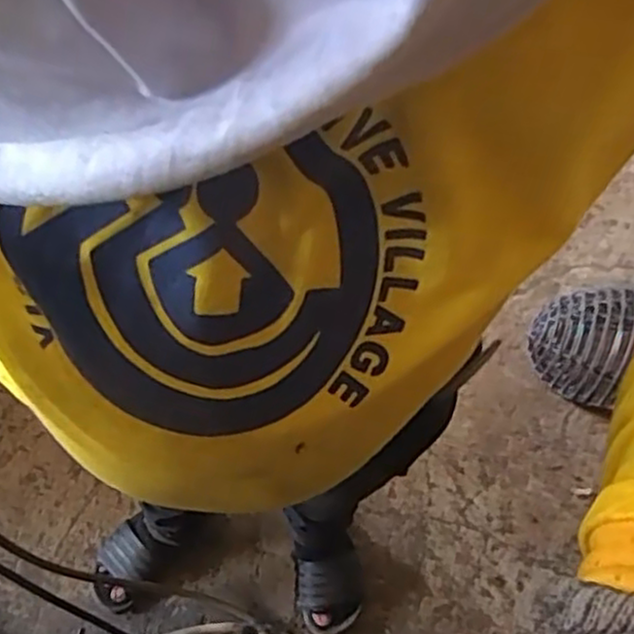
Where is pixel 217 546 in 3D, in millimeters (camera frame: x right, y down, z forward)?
(-173, 401, 1198)

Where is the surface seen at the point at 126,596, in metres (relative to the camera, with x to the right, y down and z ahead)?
(-0.314, 0.464, 1.114)

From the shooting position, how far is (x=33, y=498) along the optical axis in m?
1.202

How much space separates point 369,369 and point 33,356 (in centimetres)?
14.1

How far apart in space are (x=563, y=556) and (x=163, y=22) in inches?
48.79

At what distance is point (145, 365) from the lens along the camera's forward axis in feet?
0.919

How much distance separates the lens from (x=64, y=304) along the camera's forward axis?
10.80 inches

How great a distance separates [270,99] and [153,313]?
0.114 metres

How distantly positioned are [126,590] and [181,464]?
3.040 feet

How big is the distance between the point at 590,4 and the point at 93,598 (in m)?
1.160

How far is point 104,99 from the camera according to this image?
0.740 feet

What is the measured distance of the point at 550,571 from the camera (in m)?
1.231

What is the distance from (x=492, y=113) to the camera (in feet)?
0.704

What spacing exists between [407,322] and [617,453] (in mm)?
99

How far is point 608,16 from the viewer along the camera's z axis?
0.626ft

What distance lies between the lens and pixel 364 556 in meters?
1.205

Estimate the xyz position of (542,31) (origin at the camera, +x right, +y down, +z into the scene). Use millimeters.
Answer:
(50, -63, 192)

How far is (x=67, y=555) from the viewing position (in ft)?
3.796
